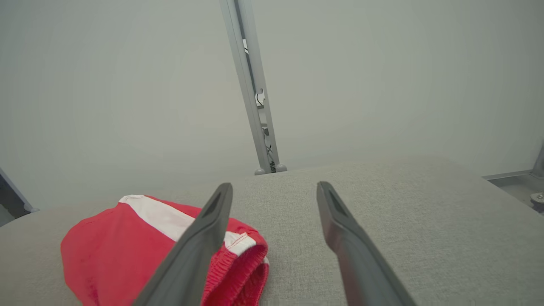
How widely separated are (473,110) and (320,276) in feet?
2.561

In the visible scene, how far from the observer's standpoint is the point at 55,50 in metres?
0.565

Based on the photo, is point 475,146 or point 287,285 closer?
point 287,285

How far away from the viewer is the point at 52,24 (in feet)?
1.757

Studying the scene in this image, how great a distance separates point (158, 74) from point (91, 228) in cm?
47.9

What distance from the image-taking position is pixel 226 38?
1.857 feet

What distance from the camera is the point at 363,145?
2.329ft

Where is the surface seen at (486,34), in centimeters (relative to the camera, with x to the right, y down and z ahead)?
(58.8, -37.1, 53.5)

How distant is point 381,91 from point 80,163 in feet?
3.419

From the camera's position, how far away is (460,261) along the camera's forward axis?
20.3cm

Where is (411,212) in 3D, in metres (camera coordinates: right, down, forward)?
(0.184, 0.056, 0.272)

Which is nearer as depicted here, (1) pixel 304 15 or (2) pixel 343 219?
(2) pixel 343 219

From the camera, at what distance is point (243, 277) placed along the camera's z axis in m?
0.185

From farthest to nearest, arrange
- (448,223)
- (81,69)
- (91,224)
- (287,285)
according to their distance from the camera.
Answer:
(81,69), (91,224), (448,223), (287,285)

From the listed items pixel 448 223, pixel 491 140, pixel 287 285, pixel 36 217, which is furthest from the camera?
pixel 491 140

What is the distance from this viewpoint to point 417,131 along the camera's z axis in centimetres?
67.8

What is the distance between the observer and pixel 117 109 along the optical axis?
648 mm

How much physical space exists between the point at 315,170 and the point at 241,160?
0.367m

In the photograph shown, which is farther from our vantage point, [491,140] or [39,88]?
[491,140]

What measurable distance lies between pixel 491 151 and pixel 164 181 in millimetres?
1166

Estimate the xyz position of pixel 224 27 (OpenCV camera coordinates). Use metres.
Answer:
(-0.128, -0.382, 0.554)

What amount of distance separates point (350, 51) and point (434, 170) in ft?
1.313

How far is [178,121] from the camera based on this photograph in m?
0.668
